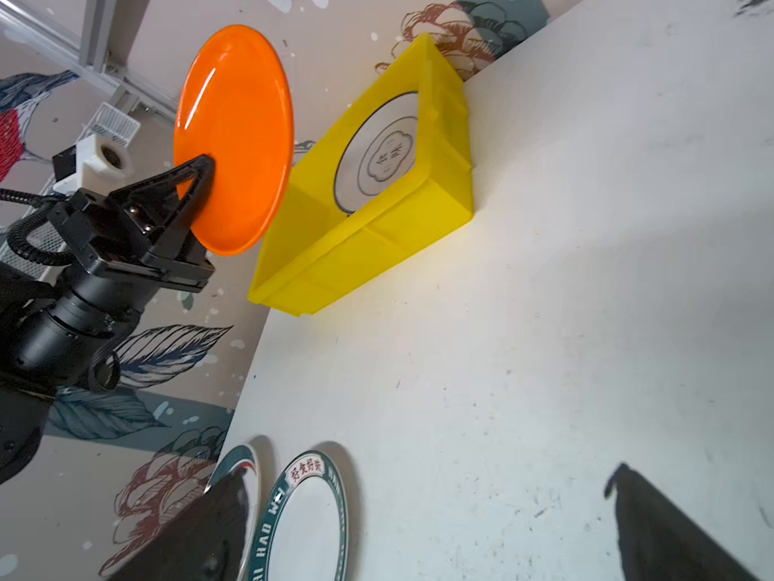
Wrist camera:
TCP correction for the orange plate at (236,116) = Left: 14.4 centimetres, up: 5.7 centimetres
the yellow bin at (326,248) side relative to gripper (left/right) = Left
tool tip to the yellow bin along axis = 35.2 centimetres
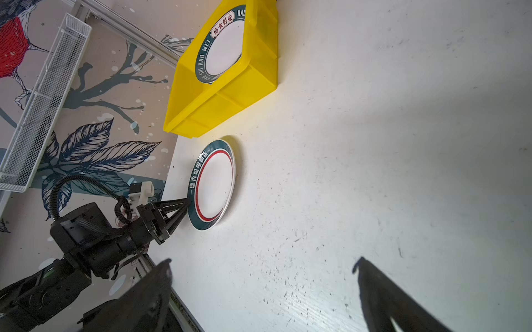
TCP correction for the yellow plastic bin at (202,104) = Left: 13.5 centimetres, up: 1.0 centimetres
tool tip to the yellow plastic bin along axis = 36.5 centimetres
